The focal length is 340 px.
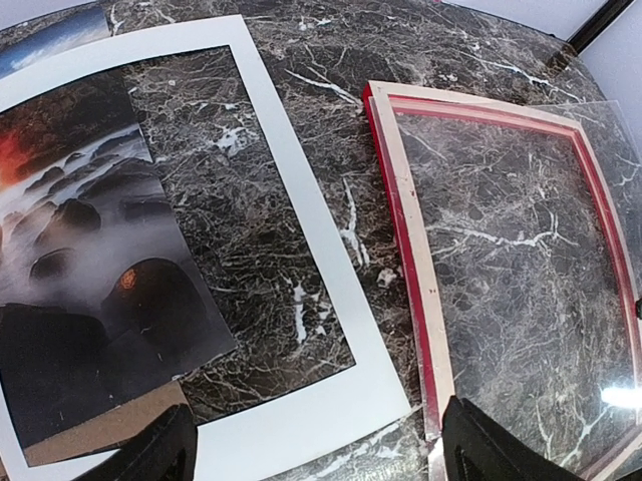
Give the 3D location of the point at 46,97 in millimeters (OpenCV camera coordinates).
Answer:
(-243, -132, 231)

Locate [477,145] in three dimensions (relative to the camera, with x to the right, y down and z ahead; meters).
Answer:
(0.169, -0.098, 0.315)

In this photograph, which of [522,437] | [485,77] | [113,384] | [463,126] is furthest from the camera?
[485,77]

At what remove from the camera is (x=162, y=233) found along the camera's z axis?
8.73 inches

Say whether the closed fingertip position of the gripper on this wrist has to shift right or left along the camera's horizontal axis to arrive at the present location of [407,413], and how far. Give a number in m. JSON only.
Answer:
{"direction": "right", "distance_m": 0.066}

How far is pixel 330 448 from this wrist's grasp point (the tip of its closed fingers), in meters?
0.140

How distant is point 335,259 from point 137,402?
0.551ft

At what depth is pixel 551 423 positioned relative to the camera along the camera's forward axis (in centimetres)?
23.9

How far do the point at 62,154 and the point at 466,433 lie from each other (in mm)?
306

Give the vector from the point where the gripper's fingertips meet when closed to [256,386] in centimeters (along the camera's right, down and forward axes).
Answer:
(-3.9, 3.9, 11.6)

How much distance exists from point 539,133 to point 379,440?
388mm

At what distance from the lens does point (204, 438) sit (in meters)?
0.189

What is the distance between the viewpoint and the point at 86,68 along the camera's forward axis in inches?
9.71

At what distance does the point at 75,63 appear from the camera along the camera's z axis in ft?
0.807

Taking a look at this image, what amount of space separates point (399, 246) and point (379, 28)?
0.266 meters

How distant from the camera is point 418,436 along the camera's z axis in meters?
0.216

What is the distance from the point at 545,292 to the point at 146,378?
1.131 feet

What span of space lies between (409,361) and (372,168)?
0.154 meters

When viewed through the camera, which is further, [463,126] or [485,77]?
[485,77]

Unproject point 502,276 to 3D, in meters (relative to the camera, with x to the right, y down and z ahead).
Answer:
(0.168, 0.030, 0.272)

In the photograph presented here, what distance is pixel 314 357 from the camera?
8.71 inches

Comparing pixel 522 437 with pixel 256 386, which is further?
pixel 522 437

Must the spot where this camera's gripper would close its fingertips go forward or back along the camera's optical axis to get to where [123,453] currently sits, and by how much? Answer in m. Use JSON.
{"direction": "back", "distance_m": 0.031}

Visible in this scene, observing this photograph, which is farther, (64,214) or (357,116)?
(357,116)

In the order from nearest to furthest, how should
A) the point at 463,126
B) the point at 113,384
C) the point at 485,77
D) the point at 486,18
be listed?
the point at 113,384
the point at 463,126
the point at 485,77
the point at 486,18

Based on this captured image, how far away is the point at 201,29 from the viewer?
291mm

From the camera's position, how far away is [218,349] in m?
0.208
